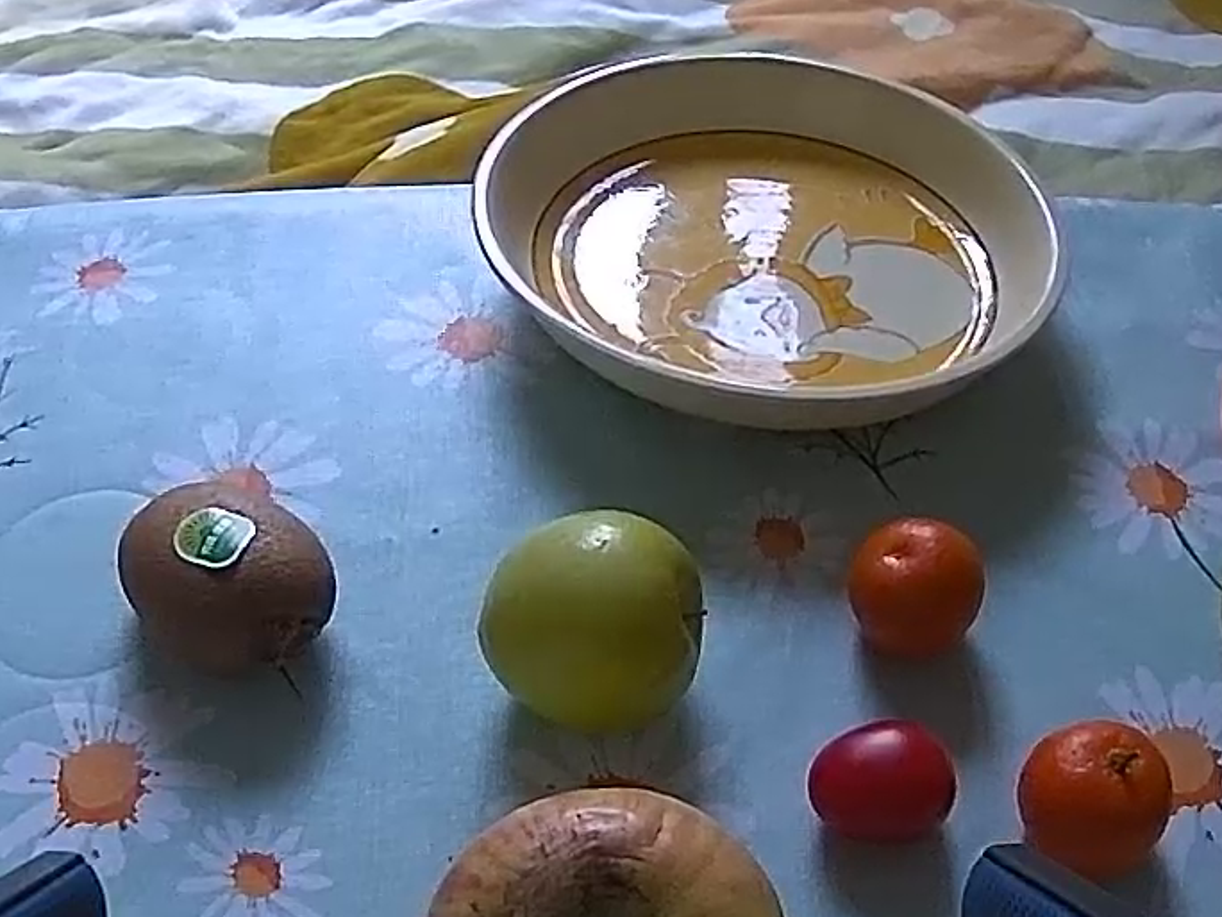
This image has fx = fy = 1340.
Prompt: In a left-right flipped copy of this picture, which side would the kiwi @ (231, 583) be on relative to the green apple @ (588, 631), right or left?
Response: right

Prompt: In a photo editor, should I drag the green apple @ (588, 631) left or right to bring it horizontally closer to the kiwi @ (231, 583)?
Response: left

